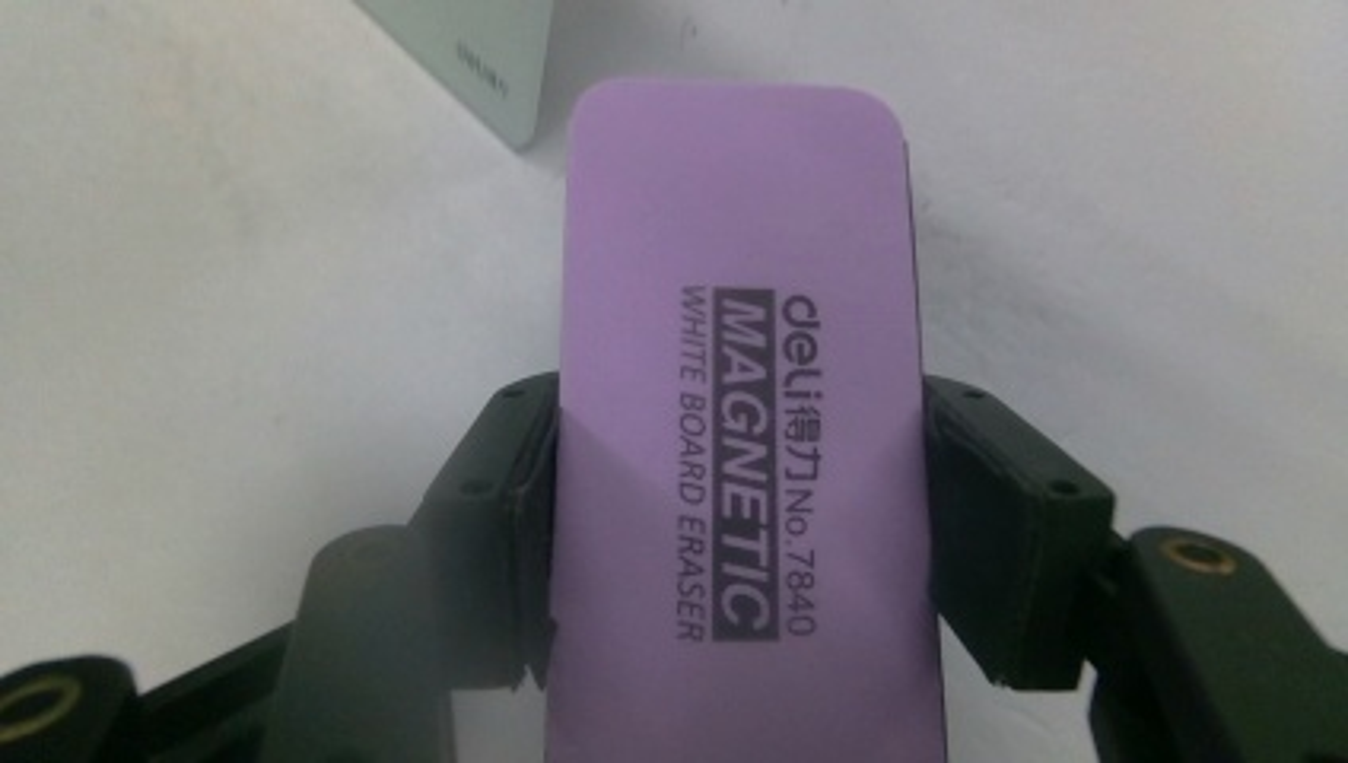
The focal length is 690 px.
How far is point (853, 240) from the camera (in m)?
0.092
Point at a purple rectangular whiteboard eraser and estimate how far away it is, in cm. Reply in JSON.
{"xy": [745, 643], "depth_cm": 8.3}
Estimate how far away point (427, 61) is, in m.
0.197
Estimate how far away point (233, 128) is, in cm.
19.0
